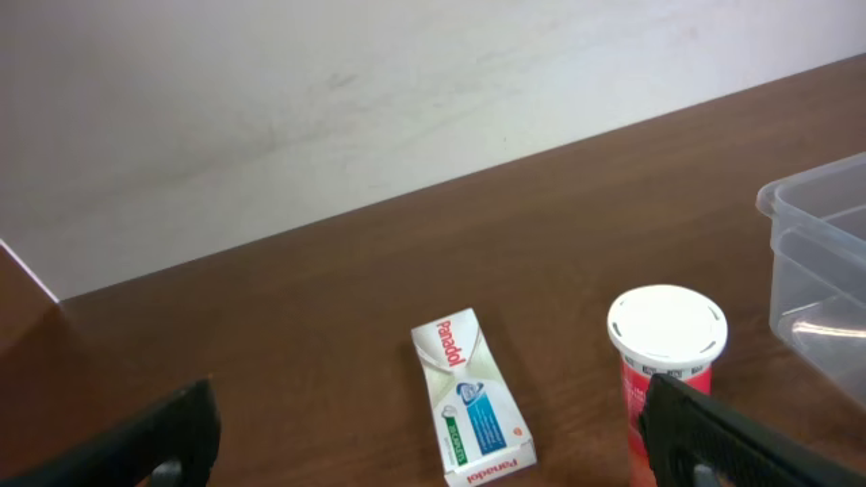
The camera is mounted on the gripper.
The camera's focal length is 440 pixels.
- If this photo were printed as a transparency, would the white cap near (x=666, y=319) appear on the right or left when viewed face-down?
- Left.
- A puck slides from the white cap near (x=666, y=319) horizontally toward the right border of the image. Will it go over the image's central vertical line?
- No.
